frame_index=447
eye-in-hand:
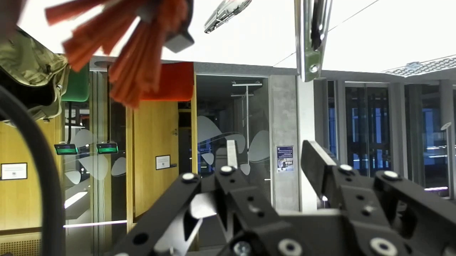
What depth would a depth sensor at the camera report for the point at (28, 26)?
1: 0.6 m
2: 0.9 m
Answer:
1
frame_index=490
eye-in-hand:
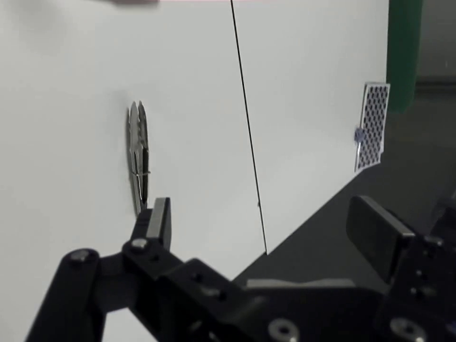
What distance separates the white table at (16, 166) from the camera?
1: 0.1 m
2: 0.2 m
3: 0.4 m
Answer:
3
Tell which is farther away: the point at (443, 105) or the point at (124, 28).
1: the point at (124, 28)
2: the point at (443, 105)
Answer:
2
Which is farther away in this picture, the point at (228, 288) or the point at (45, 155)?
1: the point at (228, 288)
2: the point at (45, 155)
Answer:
2
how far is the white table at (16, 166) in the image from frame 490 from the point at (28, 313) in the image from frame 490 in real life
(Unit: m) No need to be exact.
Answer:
0.2 m
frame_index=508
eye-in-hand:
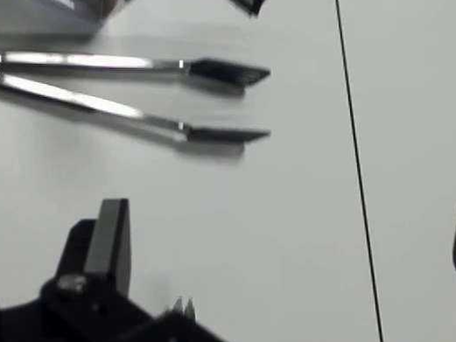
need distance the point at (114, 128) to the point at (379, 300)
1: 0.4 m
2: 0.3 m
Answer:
1
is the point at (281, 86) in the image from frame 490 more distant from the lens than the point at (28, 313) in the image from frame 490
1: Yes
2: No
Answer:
1
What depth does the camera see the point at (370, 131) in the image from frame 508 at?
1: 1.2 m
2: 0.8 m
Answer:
2
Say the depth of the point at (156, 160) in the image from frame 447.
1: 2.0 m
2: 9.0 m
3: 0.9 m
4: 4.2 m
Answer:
4
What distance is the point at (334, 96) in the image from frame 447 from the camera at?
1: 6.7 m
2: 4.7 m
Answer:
2
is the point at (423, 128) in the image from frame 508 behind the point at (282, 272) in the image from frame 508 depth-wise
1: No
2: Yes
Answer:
2
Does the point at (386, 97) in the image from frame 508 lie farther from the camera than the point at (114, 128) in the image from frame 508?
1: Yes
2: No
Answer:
1
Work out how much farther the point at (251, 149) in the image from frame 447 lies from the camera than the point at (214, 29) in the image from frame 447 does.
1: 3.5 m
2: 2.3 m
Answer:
1
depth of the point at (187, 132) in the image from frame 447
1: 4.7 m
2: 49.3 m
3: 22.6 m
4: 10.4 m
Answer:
1
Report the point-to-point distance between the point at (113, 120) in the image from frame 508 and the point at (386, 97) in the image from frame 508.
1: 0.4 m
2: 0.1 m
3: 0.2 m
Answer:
1
